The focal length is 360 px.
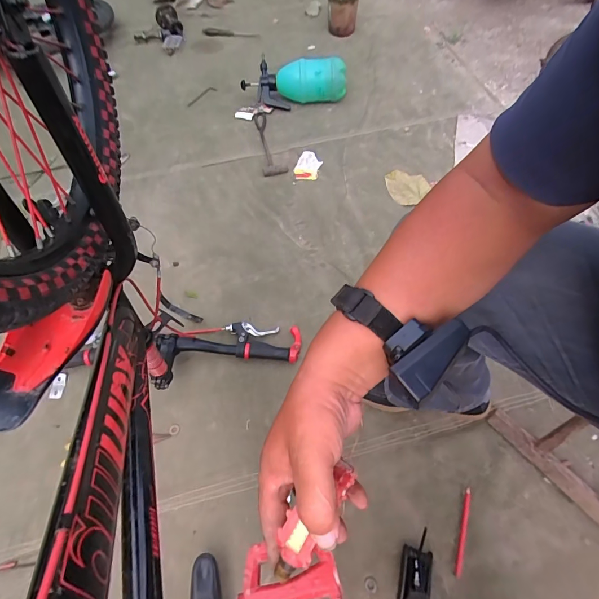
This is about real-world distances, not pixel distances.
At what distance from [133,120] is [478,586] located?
1520mm

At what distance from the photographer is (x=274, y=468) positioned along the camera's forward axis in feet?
0.89

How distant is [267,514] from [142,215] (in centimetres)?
91.2

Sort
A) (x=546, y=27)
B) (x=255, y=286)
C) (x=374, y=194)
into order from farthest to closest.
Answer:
(x=546, y=27) > (x=374, y=194) > (x=255, y=286)

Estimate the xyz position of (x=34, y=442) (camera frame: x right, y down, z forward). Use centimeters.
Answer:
(-52.2, 28.1, 71.6)

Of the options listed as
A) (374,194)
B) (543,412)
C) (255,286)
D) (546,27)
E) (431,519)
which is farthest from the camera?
(546,27)

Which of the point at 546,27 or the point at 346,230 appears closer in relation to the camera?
the point at 346,230

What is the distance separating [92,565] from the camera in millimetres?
256

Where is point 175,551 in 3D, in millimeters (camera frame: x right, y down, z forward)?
(-211, 427, 617)

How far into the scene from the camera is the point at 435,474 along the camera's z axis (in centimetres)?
67.6

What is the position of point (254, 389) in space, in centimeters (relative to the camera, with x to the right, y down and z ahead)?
(-9.3, 18.6, 75.2)

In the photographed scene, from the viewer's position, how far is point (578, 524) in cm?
60.8

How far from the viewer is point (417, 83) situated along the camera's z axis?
44.40 inches

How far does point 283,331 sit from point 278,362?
0.257ft

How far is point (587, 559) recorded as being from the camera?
0.60 metres

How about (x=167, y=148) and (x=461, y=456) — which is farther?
(x=167, y=148)

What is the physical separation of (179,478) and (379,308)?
58.7cm

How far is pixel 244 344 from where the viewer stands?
2.627 ft

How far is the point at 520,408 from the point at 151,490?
67.0 centimetres

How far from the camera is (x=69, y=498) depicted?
10.38 inches

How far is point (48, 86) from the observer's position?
0.30 meters

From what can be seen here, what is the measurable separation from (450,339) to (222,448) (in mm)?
576

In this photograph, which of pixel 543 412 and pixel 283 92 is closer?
pixel 543 412
